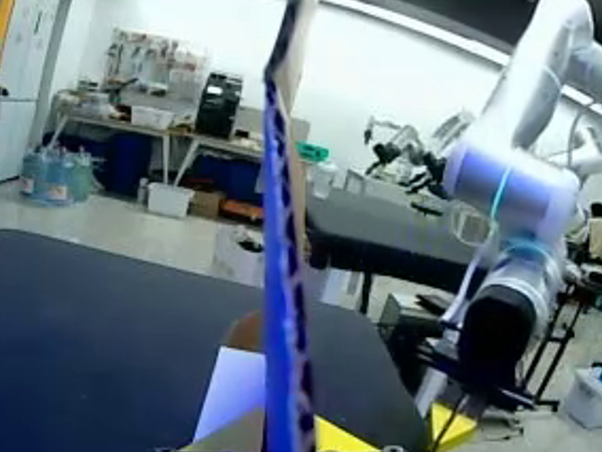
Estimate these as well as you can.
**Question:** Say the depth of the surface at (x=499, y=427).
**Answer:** 6.0 feet

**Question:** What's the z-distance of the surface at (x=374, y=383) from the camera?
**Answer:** 1.7 feet

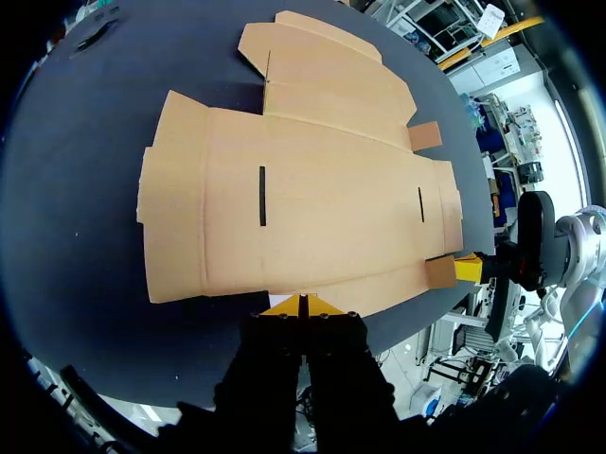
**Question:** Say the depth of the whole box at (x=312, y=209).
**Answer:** 0.5 feet

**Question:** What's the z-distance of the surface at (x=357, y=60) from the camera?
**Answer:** 0.7 feet

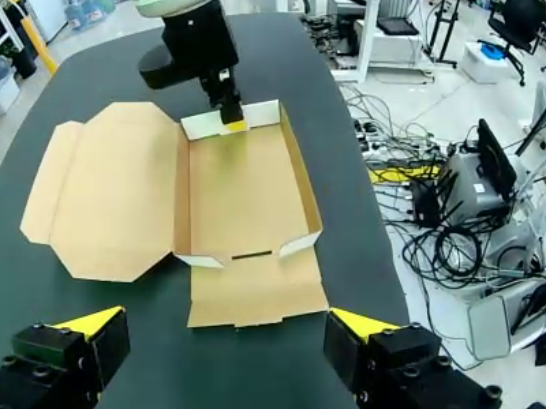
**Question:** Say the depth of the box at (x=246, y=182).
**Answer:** 1.2 feet

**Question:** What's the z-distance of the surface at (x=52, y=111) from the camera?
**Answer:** 1.5 feet

